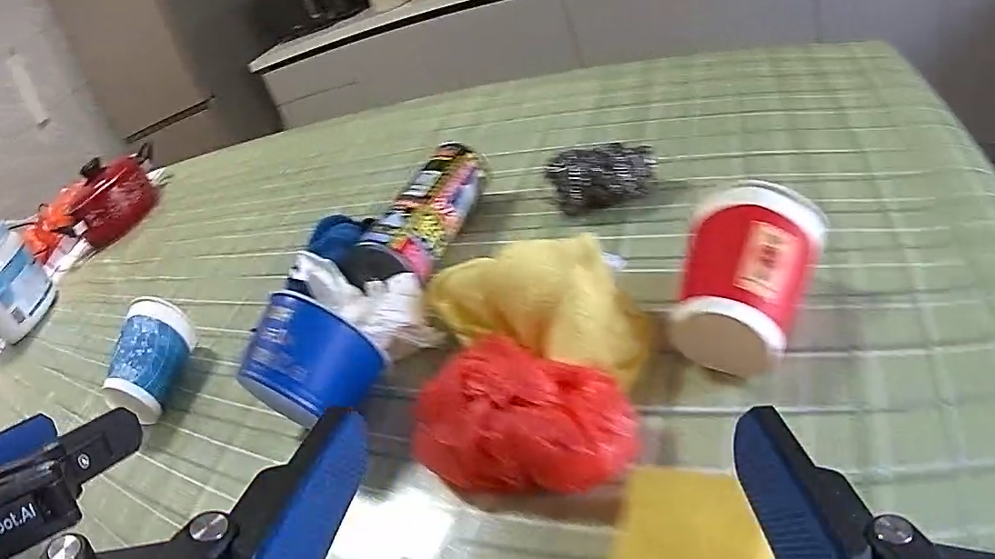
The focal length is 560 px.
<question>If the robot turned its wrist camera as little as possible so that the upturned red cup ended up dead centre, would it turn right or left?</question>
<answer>right</answer>
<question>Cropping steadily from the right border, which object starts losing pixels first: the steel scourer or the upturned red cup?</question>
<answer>the upturned red cup</answer>
